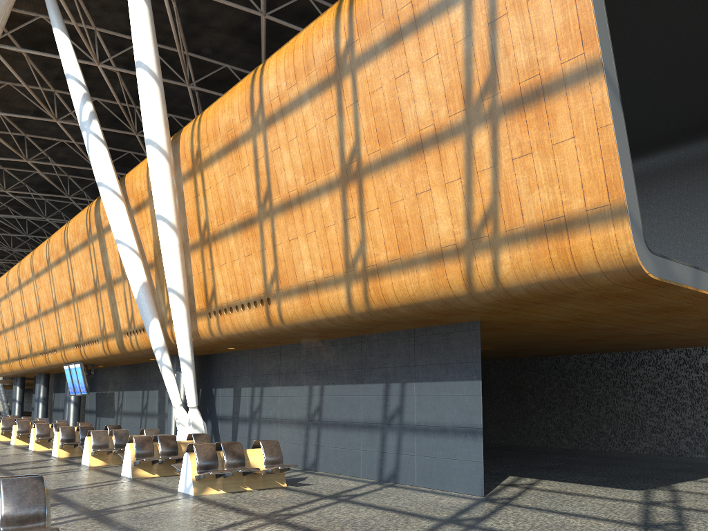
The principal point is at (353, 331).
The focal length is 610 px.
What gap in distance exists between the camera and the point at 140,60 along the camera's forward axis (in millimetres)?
13550

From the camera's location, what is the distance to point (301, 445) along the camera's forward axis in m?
14.7

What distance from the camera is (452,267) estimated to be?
8792 millimetres

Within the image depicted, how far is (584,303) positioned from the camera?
8.80 metres

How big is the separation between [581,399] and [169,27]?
2261 centimetres

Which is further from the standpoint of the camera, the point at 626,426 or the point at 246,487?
the point at 626,426

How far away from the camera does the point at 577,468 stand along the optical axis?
48.5 ft

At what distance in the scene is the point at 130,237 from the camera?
54.3 ft

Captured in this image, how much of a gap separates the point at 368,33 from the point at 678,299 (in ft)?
19.6

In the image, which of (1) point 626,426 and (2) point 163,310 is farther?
(1) point 626,426

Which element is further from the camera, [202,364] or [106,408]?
[106,408]

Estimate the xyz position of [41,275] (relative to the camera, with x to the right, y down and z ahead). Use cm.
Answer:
(-1296, -233, 2531)

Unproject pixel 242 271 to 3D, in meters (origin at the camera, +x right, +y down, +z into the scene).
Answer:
(-2.42, -1.31, 13.21)

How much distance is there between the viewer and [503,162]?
25.8 ft

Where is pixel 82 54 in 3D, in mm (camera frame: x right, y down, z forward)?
(-12382, -12657, 27811)

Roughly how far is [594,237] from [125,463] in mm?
10572

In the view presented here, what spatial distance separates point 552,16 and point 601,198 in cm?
217

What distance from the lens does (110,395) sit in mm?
25657

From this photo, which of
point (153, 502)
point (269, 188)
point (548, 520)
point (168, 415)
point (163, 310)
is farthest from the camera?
point (168, 415)

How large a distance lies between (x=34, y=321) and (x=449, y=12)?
25382 millimetres

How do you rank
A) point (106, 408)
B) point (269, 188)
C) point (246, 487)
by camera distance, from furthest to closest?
point (106, 408), point (269, 188), point (246, 487)

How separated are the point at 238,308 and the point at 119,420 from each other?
1369 cm

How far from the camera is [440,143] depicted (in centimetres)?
857
